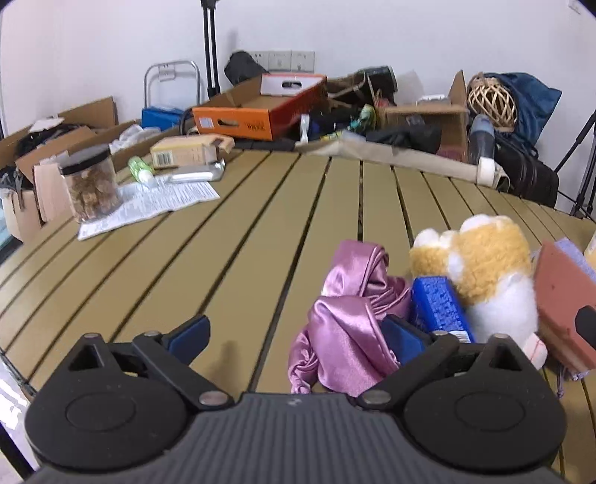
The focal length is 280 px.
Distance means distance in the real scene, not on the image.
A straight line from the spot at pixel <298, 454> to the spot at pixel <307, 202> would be 13.4 in long.
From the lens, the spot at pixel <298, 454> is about 1.6 in away.
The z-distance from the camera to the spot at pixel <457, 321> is 5.5 in.
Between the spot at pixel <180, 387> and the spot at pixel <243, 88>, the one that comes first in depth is the spot at pixel <180, 387>.
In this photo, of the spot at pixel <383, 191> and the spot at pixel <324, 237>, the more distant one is the spot at pixel <383, 191>.
